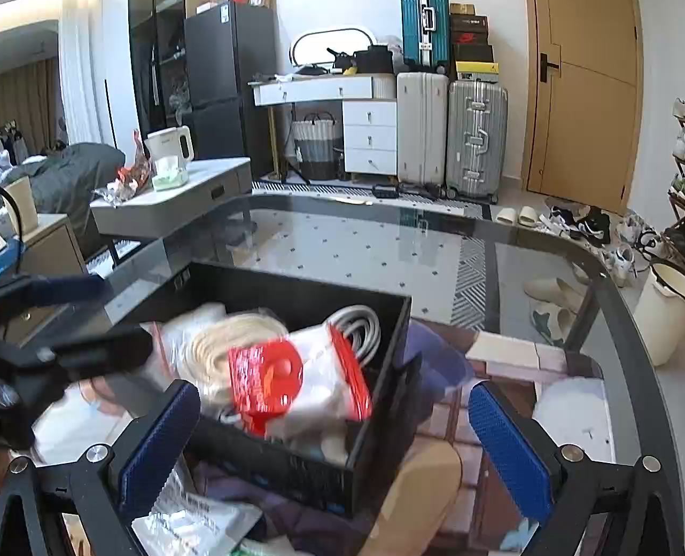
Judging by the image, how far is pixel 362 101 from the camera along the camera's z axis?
1.816m

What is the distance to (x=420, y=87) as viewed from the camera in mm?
1625

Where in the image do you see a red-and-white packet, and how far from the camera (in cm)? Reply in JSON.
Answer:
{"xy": [287, 382], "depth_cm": 14.3}

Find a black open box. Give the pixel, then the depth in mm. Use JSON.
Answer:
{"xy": [297, 468], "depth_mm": 122}

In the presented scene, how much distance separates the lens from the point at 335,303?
21.9cm

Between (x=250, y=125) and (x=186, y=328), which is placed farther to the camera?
(x=250, y=125)

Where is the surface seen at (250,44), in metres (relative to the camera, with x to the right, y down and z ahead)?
(-0.658, -1.735, 1.906)

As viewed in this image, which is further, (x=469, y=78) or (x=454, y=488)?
(x=469, y=78)

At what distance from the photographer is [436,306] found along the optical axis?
0.336 metres

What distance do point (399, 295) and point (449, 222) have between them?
1.147ft

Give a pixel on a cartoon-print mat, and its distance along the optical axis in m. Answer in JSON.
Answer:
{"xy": [479, 510], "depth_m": 0.144}

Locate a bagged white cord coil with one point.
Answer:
[223, 345]

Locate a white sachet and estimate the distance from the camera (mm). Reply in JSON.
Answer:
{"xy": [191, 532], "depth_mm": 126}

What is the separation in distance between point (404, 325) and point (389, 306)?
2.1cm

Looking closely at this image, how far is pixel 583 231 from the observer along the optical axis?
1.394 meters

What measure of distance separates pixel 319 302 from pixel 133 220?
1.158 m

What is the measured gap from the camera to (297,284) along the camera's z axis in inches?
8.79

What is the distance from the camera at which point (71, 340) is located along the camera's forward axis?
0.089m

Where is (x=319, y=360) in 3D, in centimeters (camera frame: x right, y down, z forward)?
(-1.1, 3.8, 14.8)

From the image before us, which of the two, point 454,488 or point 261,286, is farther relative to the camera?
point 261,286

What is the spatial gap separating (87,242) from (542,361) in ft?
6.595

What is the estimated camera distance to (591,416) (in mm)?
185
